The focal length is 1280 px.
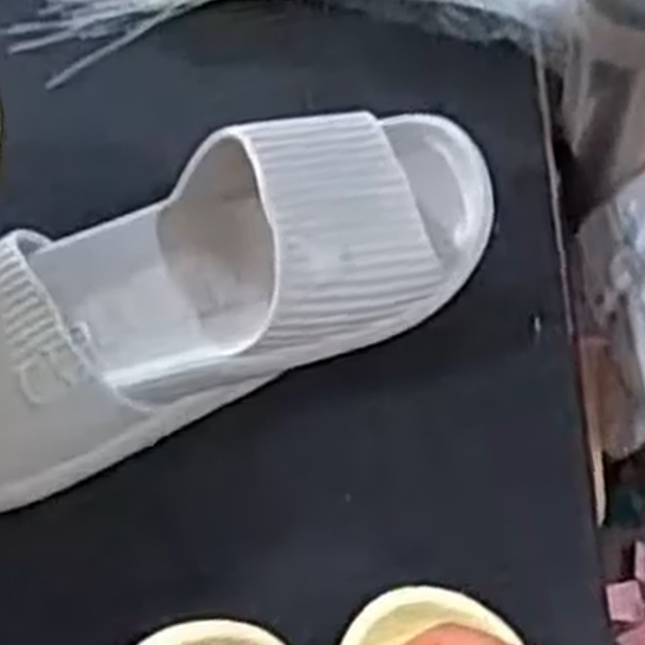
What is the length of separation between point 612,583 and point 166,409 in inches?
11.22

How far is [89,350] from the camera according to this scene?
61.1 cm

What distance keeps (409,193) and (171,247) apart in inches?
4.73

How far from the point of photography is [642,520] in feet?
2.410

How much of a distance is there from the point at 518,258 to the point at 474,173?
163mm

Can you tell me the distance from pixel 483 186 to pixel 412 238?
0.055 m

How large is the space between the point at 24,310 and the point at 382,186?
182 millimetres

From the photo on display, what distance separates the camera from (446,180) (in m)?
0.659

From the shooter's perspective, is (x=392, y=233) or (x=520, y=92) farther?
(x=520, y=92)

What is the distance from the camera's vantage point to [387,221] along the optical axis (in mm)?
624

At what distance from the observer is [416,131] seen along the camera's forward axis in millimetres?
663

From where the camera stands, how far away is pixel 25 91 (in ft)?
2.495

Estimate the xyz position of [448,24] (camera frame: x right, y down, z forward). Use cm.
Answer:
(7.4, -17.5, 77.3)

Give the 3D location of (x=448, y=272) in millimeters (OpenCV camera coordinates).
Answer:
(62, -24, 637)

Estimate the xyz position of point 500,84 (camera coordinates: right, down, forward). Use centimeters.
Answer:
(10.7, -14.3, 79.4)

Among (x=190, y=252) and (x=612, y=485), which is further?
(x=612, y=485)

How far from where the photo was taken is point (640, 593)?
2.370ft

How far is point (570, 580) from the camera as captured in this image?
62.7 cm

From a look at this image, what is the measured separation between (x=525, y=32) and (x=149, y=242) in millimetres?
282

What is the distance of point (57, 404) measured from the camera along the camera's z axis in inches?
23.71
